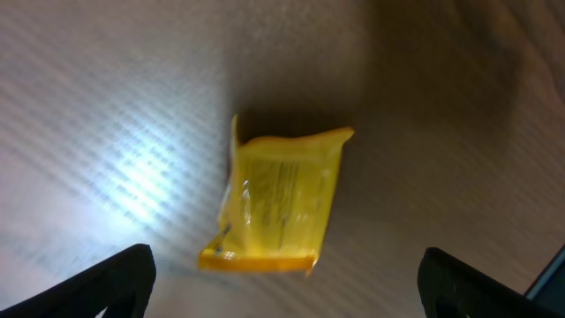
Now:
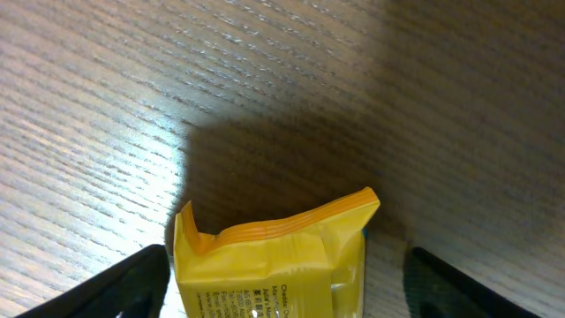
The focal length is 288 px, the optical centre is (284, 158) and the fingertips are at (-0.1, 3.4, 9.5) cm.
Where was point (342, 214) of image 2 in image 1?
[330, 137]
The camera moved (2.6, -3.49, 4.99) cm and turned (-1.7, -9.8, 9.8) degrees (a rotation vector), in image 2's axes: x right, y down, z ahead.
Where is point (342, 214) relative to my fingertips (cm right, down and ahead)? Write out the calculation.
In image 1: (330, 137)
Lens distortion: small
Corrected for the turn = (330, 137) rotated by (1.7, 9.8, -9.8) degrees = (377, 115)
Disparity in y = 115 - 214 = -99 px
Pixels from centre = 115 - 158 = -43 px
Depth = (focal length · move down - pixels from centre · move ahead) / disparity = (288 · (-3.49) - (-43) · 4.99) / (-99) = (-1005.12 - (-214.57)) / (-99) = -790.55 / (-99) = 8.0 cm
Right of the camera = (x - centre x) · depth / focal length = (342 - 284) · 8.0 / 288 = 1.6 cm
Down from the camera = (y - centre y) · depth / focal length = (214 - 158) · 8.0 / 288 = 1.6 cm
Offset = (right, down, depth) - fingertips = (1.6, 1.6, 8.0) - (-0.1, 3.4, 9.5) = (1.7, -1.8, -1.5) cm
Is that point where the fingertips would close? no
